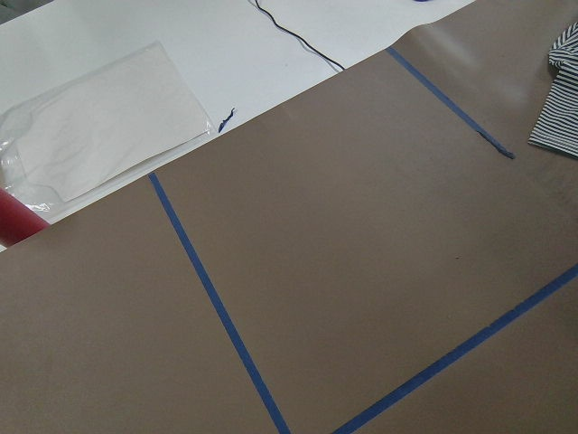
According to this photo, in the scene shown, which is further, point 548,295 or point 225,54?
point 225,54

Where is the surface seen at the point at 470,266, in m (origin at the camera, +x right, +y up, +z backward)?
(0.203, -0.053, -0.473)

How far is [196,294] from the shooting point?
0.494 metres

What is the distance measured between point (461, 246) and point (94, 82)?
0.747 metres

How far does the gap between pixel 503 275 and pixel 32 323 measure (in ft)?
1.795

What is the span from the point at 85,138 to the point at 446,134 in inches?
24.41

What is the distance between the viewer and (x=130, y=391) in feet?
1.478

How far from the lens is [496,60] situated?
610 millimetres

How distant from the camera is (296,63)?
0.799 meters

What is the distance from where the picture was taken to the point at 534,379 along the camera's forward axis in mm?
412

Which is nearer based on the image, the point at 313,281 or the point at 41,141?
the point at 313,281

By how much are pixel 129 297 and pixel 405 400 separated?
0.328 meters

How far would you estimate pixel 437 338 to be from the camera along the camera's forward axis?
1.446ft

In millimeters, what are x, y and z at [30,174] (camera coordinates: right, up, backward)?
(-462, 81, -747)

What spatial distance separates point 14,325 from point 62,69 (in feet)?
1.923

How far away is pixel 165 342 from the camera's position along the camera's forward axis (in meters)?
0.471

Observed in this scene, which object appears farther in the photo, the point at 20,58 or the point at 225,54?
the point at 20,58

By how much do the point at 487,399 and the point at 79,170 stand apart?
70.1 cm

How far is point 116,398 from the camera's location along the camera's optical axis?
449 mm

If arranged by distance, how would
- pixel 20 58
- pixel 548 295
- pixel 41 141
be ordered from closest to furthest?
pixel 548 295
pixel 41 141
pixel 20 58

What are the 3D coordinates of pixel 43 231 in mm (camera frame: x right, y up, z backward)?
(-328, -15, -560)

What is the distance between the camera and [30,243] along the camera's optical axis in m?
0.553

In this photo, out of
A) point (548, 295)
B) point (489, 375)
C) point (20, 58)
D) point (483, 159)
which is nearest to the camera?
point (489, 375)
